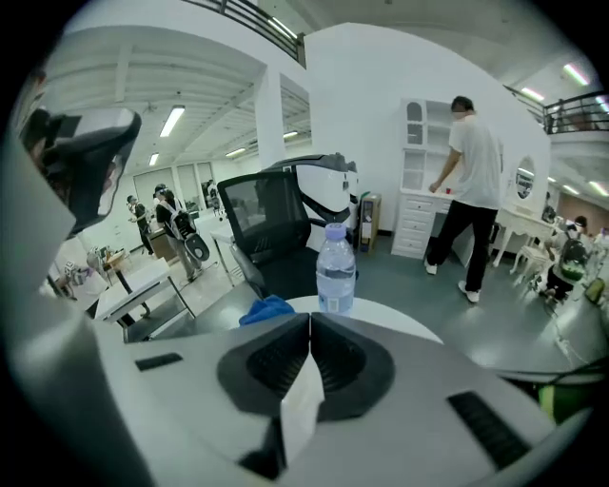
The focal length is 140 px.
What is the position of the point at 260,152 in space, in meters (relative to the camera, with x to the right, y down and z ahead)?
(-0.586, -1.035, 1.454)

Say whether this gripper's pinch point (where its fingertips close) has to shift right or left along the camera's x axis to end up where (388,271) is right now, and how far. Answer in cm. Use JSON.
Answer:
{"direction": "right", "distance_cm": 80.7}

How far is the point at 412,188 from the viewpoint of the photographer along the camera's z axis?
1.512 meters

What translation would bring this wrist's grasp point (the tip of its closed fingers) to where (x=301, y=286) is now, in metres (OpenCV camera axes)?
(-0.039, 0.164, 0.564)

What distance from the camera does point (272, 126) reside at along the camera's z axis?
4.243 ft

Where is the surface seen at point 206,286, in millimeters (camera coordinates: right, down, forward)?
(-1321, 574, 1546)

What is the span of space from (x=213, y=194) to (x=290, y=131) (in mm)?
3657

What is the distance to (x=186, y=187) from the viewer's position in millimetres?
4310

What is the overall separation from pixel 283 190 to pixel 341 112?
1762 mm

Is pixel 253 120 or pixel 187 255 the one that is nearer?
pixel 187 255

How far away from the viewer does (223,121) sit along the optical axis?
2366 millimetres

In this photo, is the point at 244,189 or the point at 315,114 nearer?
the point at 244,189

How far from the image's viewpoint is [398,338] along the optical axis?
65 millimetres

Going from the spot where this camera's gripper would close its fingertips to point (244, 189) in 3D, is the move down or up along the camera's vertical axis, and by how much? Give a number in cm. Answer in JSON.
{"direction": "up", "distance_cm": 33.7}

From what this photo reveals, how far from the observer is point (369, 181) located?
6.078 ft

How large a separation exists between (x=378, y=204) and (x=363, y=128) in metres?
1.092

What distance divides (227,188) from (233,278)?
1.319 meters

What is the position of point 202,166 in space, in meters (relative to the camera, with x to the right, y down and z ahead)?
(-4.348, -3.002, 4.539)

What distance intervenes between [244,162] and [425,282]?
21.285 feet

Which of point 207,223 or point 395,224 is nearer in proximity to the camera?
point 395,224

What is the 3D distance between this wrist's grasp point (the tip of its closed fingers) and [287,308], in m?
0.196

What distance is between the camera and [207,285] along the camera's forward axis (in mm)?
1561

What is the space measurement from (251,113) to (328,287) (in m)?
3.816

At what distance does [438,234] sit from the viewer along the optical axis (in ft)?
5.579

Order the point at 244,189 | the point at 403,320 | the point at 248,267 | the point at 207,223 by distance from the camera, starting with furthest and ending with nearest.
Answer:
the point at 207,223
the point at 244,189
the point at 248,267
the point at 403,320

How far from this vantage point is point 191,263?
1.794 m

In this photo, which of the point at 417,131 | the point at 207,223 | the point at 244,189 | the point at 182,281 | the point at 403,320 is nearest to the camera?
the point at 403,320
